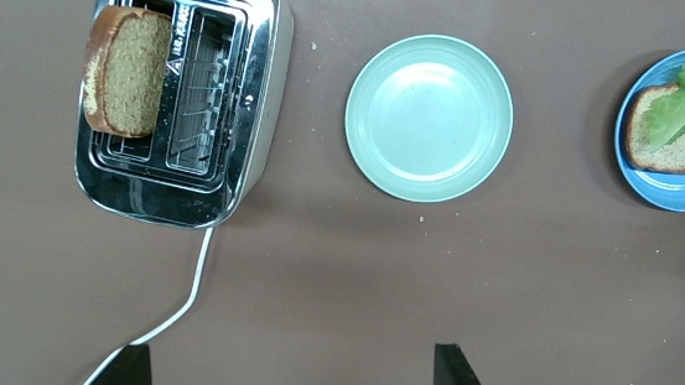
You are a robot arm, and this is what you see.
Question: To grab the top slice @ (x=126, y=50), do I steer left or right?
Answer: left

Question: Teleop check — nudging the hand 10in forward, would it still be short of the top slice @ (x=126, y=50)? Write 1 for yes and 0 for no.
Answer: 0

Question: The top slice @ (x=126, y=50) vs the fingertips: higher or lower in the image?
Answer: higher

